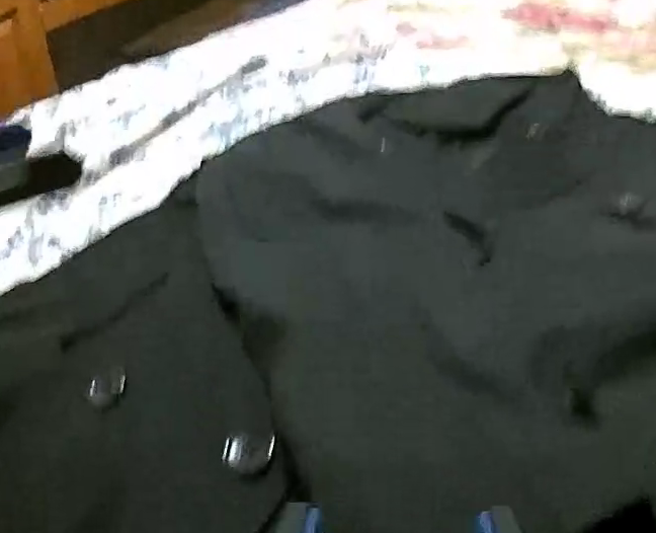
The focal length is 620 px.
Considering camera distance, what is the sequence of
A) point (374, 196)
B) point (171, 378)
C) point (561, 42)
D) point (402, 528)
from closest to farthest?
point (402, 528), point (171, 378), point (374, 196), point (561, 42)

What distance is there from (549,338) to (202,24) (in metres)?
1.550

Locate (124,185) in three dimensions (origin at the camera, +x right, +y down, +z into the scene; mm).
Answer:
(-177, -73, 538)

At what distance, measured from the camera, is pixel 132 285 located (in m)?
0.371

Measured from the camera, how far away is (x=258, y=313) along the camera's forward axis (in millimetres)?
308

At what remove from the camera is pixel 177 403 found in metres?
0.279

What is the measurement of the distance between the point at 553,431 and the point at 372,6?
101.6 centimetres

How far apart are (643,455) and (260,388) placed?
16.2cm

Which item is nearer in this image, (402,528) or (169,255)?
(402,528)

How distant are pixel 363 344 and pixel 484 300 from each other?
0.275 feet

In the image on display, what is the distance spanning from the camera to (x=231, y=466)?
24.4 centimetres

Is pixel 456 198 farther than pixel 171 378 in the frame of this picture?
Yes

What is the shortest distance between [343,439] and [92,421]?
12.8cm

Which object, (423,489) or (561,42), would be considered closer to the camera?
(423,489)

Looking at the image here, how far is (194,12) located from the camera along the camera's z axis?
1.757 metres

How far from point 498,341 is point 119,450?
0.175 metres

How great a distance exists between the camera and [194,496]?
0.774 ft

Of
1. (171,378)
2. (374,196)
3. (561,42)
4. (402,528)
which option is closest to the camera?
(402,528)

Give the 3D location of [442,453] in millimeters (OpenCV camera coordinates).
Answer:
(38, 62, 208)

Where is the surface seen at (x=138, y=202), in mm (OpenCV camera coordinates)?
(-153, -54, 505)

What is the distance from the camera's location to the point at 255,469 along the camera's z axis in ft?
0.784

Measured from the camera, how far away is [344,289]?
32.7 centimetres

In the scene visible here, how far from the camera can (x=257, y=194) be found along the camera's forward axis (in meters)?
0.428
